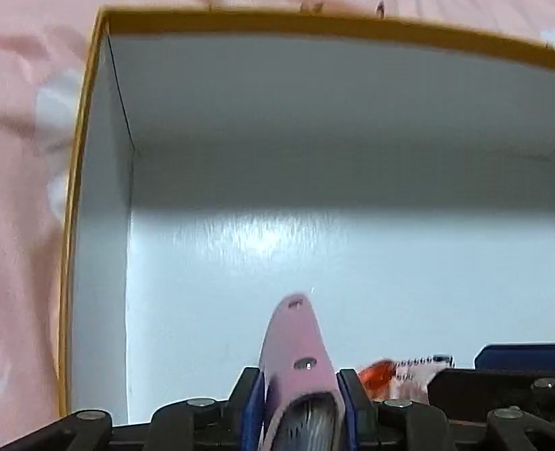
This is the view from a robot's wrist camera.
Pixel (29, 225) closer than pixel (271, 121)?
Options: Yes | No
Yes
How do pixel (281, 182) and pixel (380, 426) compare, which is closer to the camera?
Options: pixel (281, 182) | pixel (380, 426)
pixel (380, 426)
In the actual world, pixel (281, 182) is how far from pixel (29, 225)?
Options: 27.0 cm | 47.4 cm | 15.4 cm | 8.7 cm
15.4 cm
